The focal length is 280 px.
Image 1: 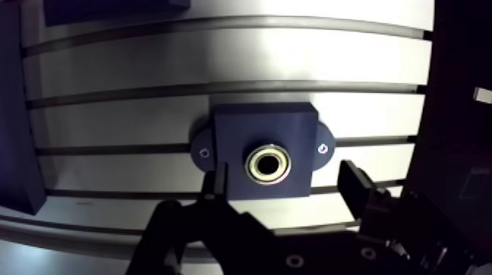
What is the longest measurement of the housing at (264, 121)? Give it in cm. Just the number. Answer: 11.8
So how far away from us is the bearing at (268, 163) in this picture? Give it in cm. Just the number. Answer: 21.1
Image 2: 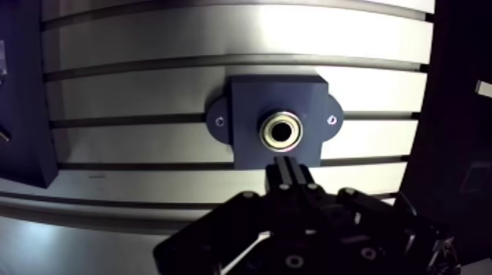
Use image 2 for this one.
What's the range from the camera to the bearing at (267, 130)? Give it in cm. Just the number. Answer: 21.5
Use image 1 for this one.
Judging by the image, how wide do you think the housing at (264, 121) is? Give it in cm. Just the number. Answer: 7.7
